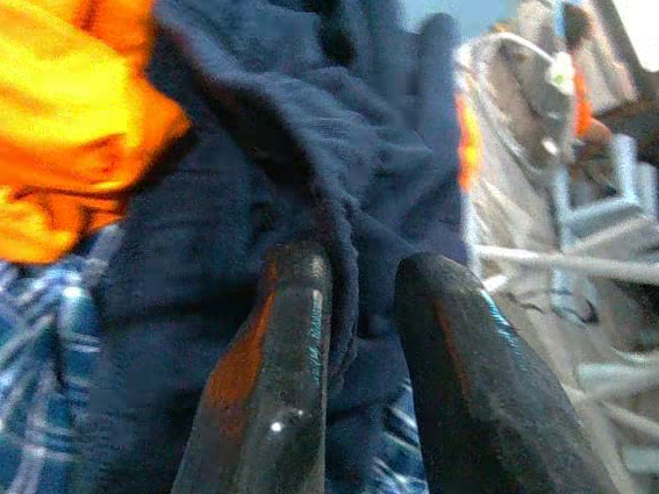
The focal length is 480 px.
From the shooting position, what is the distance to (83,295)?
0.147 metres

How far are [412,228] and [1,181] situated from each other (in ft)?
0.438

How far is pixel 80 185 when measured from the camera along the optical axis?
138mm

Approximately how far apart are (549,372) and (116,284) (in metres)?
0.127

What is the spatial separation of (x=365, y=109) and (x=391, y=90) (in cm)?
2.8

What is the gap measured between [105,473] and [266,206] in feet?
0.297

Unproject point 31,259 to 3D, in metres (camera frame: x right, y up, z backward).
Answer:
(-0.089, -0.004, -0.140)

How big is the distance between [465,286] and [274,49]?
0.135 m

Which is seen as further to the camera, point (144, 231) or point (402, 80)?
point (402, 80)

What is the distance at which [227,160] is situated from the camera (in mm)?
150

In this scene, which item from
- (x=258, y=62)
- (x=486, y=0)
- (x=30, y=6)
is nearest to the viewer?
(x=30, y=6)

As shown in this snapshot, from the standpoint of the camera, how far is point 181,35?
0.470 feet

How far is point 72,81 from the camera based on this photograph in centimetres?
13.1

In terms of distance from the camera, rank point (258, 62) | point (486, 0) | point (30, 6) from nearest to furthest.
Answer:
1. point (30, 6)
2. point (258, 62)
3. point (486, 0)

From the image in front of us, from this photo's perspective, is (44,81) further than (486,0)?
No

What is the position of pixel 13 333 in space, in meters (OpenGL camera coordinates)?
(-0.091, -0.025, -0.136)

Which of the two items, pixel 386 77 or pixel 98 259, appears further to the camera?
pixel 386 77

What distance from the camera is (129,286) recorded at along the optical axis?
5.81 inches

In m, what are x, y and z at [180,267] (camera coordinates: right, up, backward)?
(-0.046, -0.007, -0.147)

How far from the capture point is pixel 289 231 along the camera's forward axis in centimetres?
14.0

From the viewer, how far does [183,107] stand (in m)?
0.149

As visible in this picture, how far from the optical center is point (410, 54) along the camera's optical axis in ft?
0.724

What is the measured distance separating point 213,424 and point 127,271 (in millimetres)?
104
